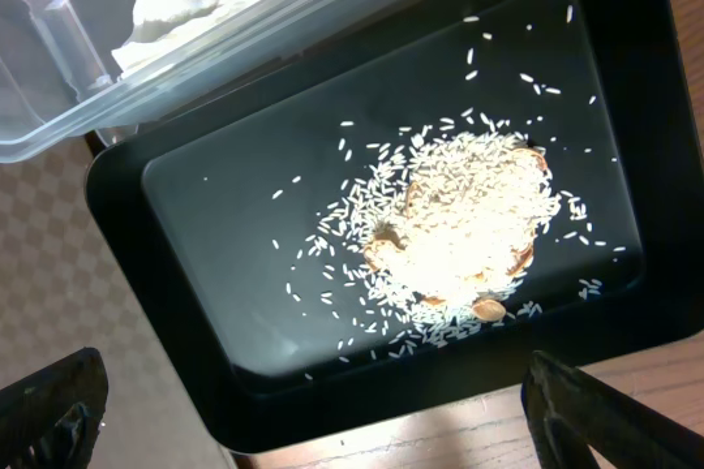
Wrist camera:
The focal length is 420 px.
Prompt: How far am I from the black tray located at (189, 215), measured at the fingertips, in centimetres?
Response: 17.8 cm

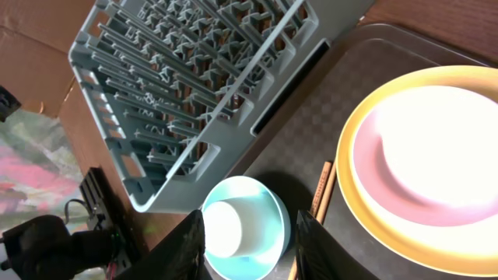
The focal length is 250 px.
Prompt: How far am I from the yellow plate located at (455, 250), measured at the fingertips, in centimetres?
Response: 23.2 cm

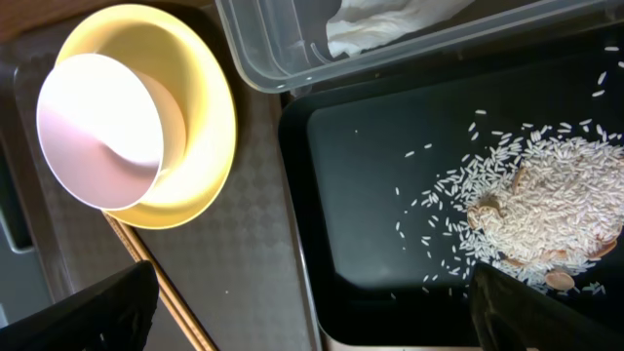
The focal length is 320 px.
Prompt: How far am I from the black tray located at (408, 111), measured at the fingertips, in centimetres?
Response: 17.2 cm

